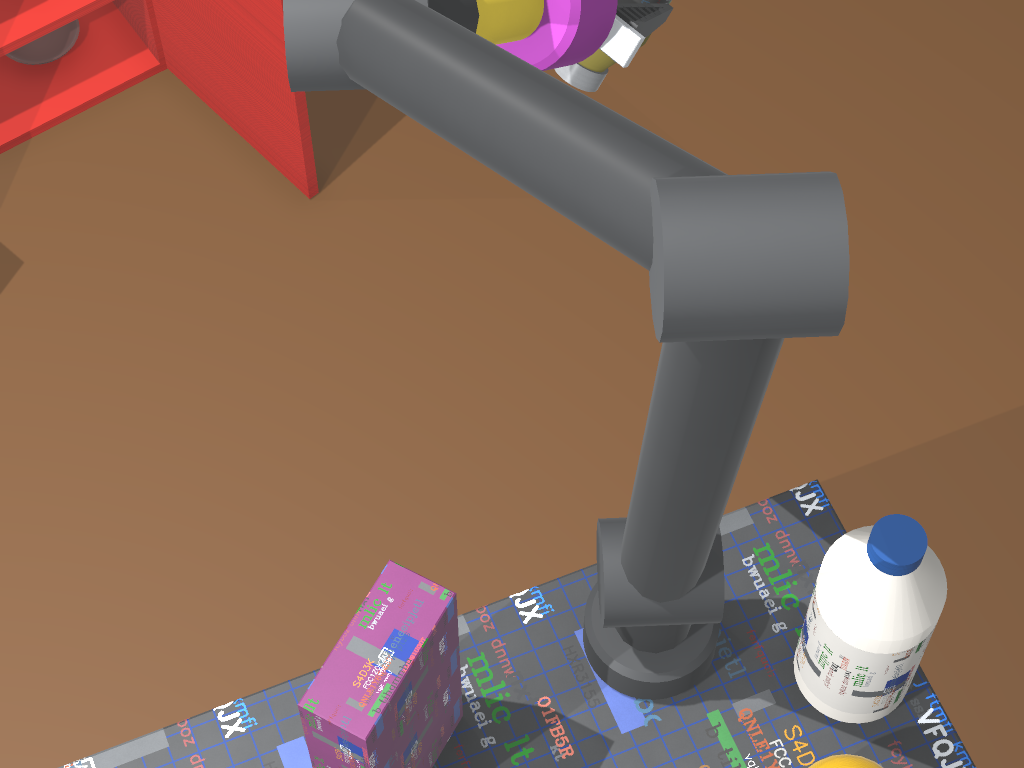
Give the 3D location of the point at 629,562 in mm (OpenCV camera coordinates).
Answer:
(63, 95, 1117)

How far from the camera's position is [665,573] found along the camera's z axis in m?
1.093

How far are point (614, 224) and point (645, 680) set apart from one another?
47.6 centimetres

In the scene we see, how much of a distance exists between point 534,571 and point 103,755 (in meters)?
1.011

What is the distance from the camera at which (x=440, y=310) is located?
2360mm

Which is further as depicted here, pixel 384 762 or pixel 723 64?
pixel 723 64

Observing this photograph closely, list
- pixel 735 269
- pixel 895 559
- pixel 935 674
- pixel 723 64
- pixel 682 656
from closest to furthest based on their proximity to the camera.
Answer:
1. pixel 735 269
2. pixel 895 559
3. pixel 682 656
4. pixel 935 674
5. pixel 723 64

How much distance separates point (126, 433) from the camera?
89.78 inches

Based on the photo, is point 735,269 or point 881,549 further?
point 881,549

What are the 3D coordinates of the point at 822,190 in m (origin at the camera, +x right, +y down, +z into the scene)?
(0.111, -0.069, 0.750)

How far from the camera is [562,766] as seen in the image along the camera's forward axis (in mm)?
1218

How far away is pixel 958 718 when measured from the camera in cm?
211.5

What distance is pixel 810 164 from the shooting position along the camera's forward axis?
96.95 inches

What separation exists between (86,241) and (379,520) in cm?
50.0

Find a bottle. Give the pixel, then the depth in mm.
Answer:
(869,620), 1122 mm

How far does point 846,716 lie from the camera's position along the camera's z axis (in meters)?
1.224

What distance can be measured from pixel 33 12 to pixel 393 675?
4.919 ft

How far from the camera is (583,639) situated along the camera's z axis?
1.250 m
